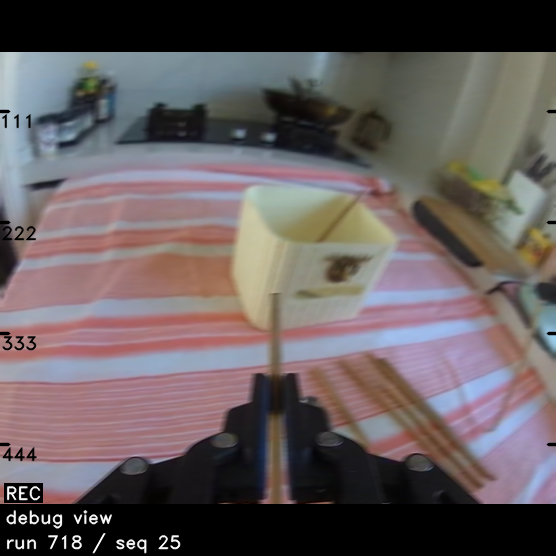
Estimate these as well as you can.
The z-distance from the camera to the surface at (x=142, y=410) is 0.230 meters.
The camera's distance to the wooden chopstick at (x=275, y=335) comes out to 0.144 meters.
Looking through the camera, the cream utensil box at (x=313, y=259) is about 0.283 meters away.
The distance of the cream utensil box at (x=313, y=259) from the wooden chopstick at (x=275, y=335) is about 0.151 meters.
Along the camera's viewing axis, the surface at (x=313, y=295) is 0.321 meters out.
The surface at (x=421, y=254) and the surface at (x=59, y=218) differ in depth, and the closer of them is the surface at (x=59, y=218).
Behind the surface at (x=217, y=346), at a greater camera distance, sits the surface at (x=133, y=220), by 0.147 meters.
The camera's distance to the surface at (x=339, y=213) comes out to 0.393 meters.
